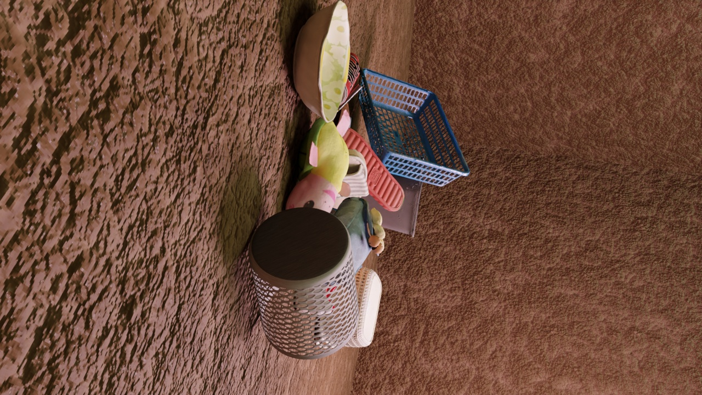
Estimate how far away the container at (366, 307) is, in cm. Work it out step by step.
Opposite edges: (371, 269), (358, 347)
True span ≈ 22.7 cm
Apparent span = √((371 - 358)² + (347 - 269)²) = 79 px
Focal length ≈ 500 px
Distance from the camera = focal length × true span / apparent span = 500 × 22.7 / 79 = 143.7 cm
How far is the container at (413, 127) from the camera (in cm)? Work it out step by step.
Opposite edges: (384, 74), (431, 184)
True span ≈ 32.4 cm
Apparent span = √((431 - 384)² + (184 - 74)²) = 120 px
Distance from the camera = focal length × true span / apparent span = 500 × 32.4 / 120 = 135.0 cm
